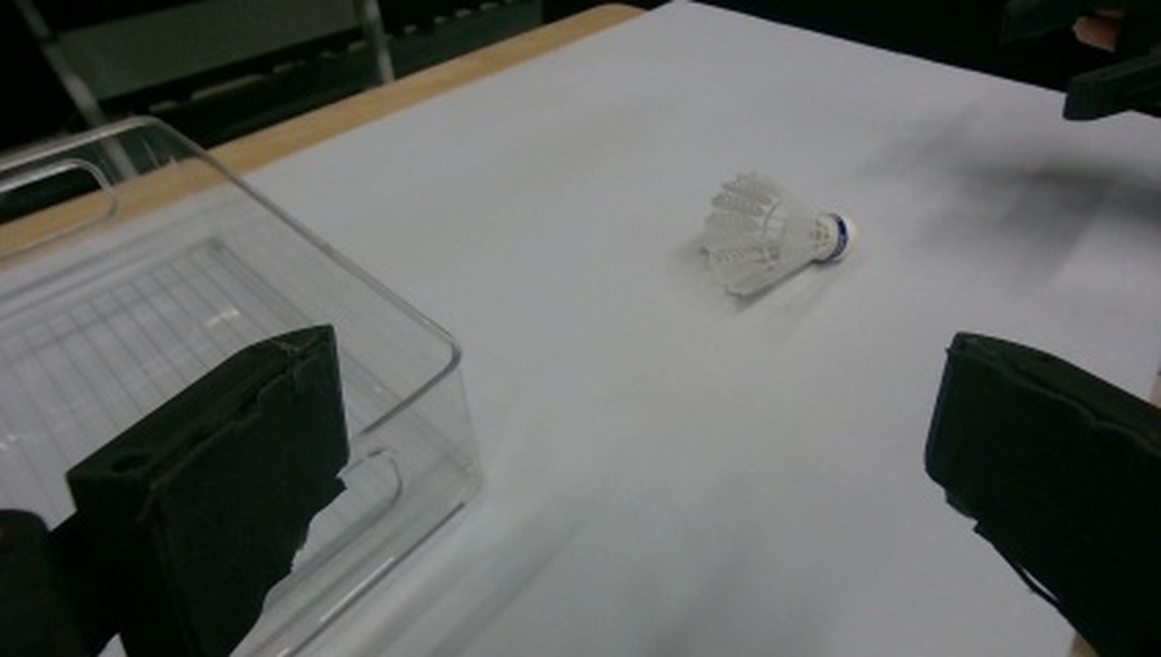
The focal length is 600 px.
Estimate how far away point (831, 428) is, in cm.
25.9
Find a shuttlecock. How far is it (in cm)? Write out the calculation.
Position in the image: (762, 239)
Endpoints: (753, 173), (793, 272)
Size in the image = √((793 − 753)² + (272 − 173)²) = 107 px
Physical size ≈ 5.6 cm
Distance from the camera = focal length × physical size / size in the image = 600 × 5.6 / 107 = 31.4 cm
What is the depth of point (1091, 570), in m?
0.066
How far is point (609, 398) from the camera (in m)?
0.271
